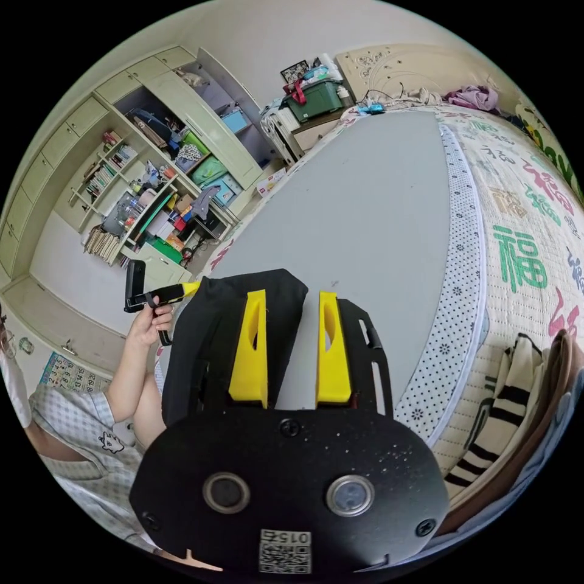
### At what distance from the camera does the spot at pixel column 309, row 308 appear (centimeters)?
31 cm

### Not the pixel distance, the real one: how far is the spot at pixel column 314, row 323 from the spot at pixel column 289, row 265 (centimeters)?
16 cm

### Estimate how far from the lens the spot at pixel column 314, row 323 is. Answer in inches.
11 in

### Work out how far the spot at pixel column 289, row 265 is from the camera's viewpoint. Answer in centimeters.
39 cm

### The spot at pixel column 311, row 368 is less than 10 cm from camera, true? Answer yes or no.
no

